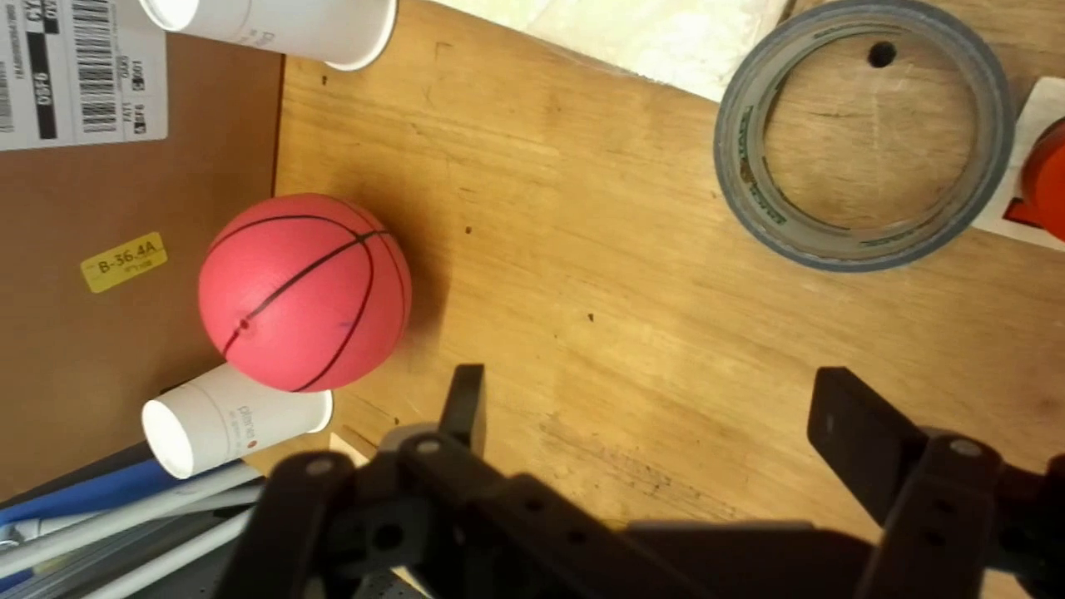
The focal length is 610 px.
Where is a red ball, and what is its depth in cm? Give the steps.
Location: (304, 275)
Opposite edges: (304, 194), (304, 391)
Size in pixels = 391 - 194 = 197 px
Real size ~ 10.6 cm
Depth = focal length * real size / size in pixels = 610 * 10.6 / 197 = 32.8 cm
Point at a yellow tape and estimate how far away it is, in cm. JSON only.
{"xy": [127, 260], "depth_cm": 38.5}
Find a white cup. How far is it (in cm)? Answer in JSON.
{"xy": [223, 417], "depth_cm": 40.4}
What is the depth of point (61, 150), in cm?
32.4
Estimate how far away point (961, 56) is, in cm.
18.5
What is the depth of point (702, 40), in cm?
24.7
